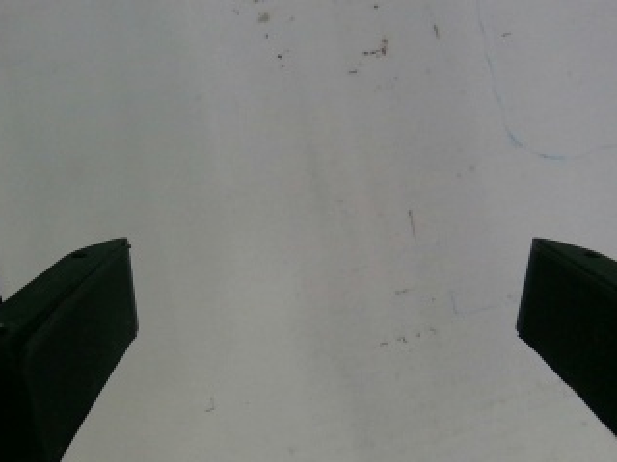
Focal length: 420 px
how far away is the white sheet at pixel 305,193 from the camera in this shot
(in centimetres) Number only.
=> 23.6
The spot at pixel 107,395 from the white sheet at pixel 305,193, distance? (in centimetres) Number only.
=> 16.4
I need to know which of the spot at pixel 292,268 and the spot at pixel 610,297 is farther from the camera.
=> spot at pixel 292,268
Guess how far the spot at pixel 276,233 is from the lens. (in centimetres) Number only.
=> 23.6
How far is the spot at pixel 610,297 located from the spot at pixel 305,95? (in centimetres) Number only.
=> 18.8
